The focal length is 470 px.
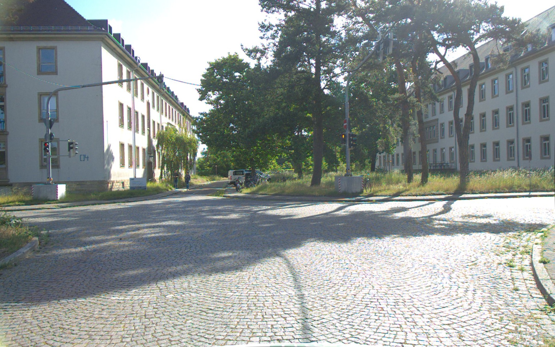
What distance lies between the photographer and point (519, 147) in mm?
49457

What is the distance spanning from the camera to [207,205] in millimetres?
21547

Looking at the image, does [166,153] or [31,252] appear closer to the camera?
[31,252]

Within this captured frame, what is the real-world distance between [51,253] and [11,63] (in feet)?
108

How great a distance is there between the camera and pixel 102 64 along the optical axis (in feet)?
121

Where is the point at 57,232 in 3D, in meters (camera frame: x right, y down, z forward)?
(-6.22, 1.65, 12.96)

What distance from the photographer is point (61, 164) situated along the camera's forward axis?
3666cm

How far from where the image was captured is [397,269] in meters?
7.17

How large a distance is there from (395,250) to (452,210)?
9.03 metres

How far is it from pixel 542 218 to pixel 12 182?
119 feet

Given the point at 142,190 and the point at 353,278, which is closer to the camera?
the point at 353,278

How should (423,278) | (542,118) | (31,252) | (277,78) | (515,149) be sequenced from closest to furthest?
(423,278) → (31,252) → (277,78) → (542,118) → (515,149)

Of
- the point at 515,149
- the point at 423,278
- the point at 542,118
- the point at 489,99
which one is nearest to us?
the point at 423,278

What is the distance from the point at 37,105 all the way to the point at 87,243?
30.4 m

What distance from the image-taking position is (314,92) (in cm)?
3234

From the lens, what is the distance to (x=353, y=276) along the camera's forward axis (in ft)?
21.8

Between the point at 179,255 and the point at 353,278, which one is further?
the point at 179,255

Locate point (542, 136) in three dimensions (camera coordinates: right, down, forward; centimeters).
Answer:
(2552, -315, 4578)

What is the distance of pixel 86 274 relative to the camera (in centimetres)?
737

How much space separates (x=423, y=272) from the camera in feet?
22.8

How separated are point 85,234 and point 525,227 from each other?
461 inches

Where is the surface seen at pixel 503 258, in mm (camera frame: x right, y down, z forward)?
(3826, 1453, 8075)

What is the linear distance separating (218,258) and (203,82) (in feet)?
128
